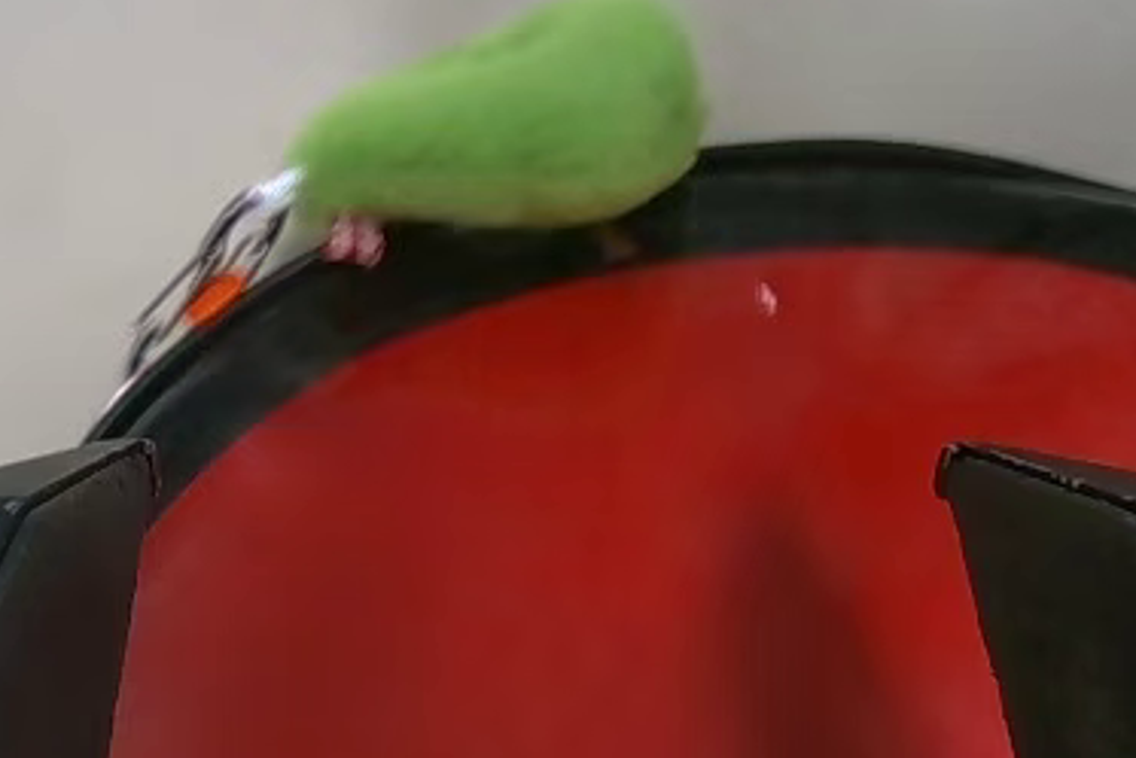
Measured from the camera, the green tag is 16 cm away.
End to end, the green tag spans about 6 cm.
